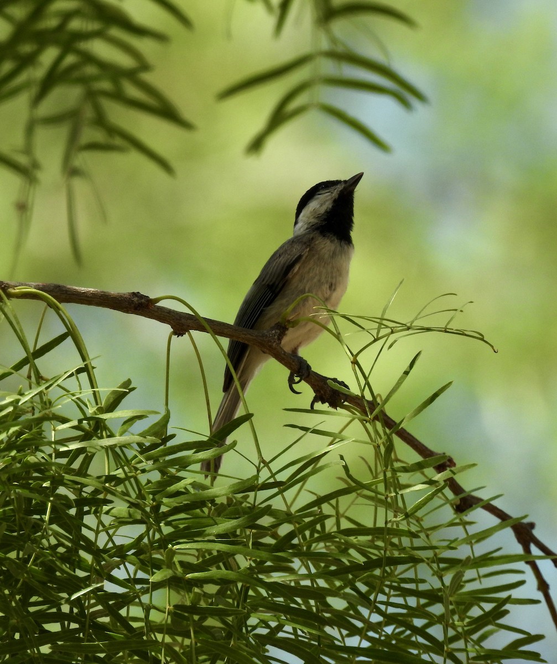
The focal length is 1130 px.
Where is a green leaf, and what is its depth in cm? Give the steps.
Location: (374, 69)
Endpoints: (324, 50), (426, 99)
Size in the image = √((426 - 324)² + (99 - 50)²) = 113 px
Actual size ≈ 3.4 cm
Depth = focal length · actual size / size in the image = 1130 · 3.4 / 113 = 34.0 cm
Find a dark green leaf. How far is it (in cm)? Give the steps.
Location: (266, 76)
Endpoints: (217, 97), (315, 55)
Size in the image = √((315 - 217)² + (97 - 55)²) = 107 px
Actual size ≈ 3.3 cm
Depth = focal length · actual size / size in the image = 1130 · 3.3 / 107 = 34.9 cm
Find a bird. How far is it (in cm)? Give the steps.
Location: (289, 284)
Endpoints: (201, 467), (360, 172)
Size in the image = √((360 - 201)² + (467 - 172)²) = 335 px
Actual size ≈ 13.3 cm
Depth = focal length · actual size / size in the image = 1130 · 13.3 / 335 = 44.9 cm
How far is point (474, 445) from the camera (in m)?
0.575
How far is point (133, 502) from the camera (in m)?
0.234
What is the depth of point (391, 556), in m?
0.243
